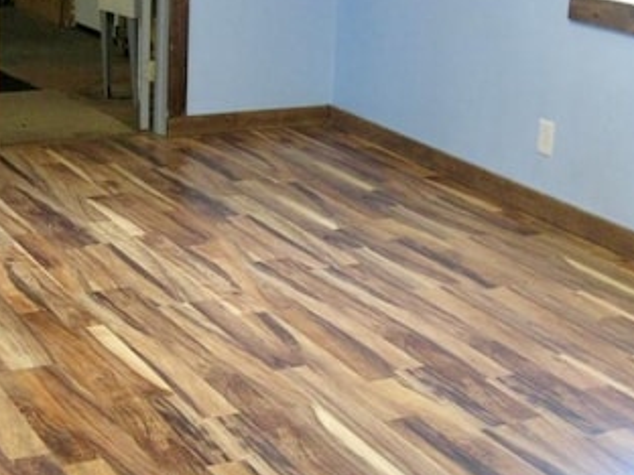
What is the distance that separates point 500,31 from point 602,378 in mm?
1962

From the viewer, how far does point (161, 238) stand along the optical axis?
4.73 m

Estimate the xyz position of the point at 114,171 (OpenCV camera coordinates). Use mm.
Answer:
(-811, -266, 5503)

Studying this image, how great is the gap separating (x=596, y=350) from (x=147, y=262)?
4.75 feet

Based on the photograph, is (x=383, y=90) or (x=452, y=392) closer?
(x=452, y=392)

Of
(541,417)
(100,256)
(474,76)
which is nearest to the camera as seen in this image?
(541,417)

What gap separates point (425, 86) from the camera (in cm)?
580

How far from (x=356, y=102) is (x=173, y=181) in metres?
1.20

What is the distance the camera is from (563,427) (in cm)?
347

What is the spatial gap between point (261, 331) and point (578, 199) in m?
1.58

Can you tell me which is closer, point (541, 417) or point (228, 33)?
point (541, 417)

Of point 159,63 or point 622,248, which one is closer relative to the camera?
point 622,248

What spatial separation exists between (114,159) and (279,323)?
191 cm

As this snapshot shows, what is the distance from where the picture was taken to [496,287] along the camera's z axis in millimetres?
4450

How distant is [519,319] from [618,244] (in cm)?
81

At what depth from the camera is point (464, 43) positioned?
18.2 ft

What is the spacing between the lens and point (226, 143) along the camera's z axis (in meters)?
6.06

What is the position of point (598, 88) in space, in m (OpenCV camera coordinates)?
(0.97, -0.52, 4.90)

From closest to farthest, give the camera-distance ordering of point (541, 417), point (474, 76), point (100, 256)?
point (541, 417), point (100, 256), point (474, 76)

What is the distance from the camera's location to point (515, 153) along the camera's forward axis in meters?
5.34

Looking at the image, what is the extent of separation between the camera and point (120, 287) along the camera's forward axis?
4229 mm

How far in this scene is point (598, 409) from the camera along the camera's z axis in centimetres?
359

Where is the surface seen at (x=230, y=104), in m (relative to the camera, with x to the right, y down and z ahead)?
(-0.39, -0.60, 6.23)
